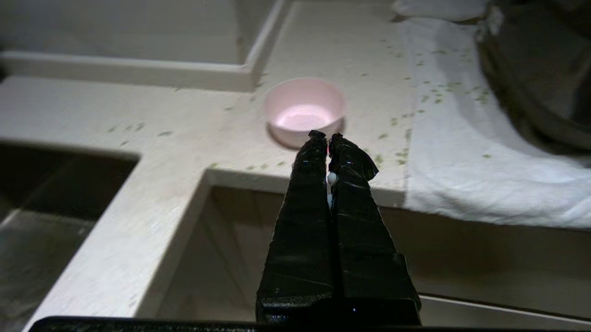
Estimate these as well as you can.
please estimate depth for the surface at column 261, row 83
(Unit: millimetres)
About 545 mm.
So how far is the surface at column 245, row 96 from the bowl at column 304, row 110, in millimetres?
About 112 mm.
Please tell me the depth of the surface at column 179, row 44 as seen from the camera. (Unit: millimetres)
About 495 mm.
Need depth of the bowl at column 304, row 110 from the camera. (Unit: millimetres)
About 489 mm.
Distance, the surface at column 261, row 83 to the surface at column 497, row 70, in millimetres?
About 407 mm.
In this picture, how far from the camera is the surface at column 23, row 193, in millimetres?
About 590 mm.
Give the depth of the surface at column 131, row 106 relative to the camera. (Unit: millimetres)
About 512 mm.
